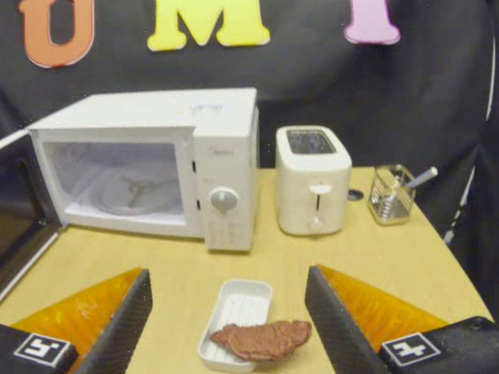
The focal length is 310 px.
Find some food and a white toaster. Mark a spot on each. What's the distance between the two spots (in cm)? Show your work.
Food: pixel (260, 344), depth ≈ 27.8 cm
White toaster: pixel (312, 155), depth ≈ 56.2 cm
Offset across the image ≈ 26.6 cm
Depth offset = 56.2 − 27.8 = 28.4 cm
Straight-line distance = √(offset across the image² + depth offset²) = √(26.6² + 28.4²) = 38.9 cm
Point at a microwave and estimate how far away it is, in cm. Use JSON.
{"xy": [135, 165], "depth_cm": 71.0}
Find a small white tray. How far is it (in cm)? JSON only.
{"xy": [242, 305], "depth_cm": 39.2}
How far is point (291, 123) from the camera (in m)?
0.90
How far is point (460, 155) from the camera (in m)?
0.83
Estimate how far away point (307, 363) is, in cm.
28.5
